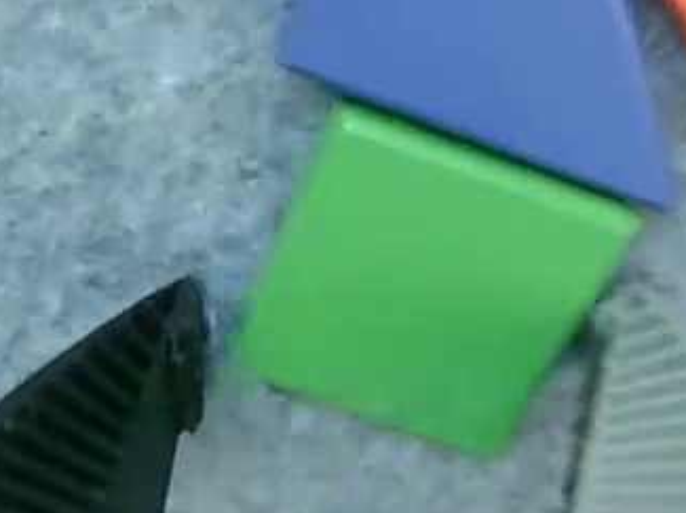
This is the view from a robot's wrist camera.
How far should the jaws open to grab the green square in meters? 0.033 m
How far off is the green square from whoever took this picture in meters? 0.100 m
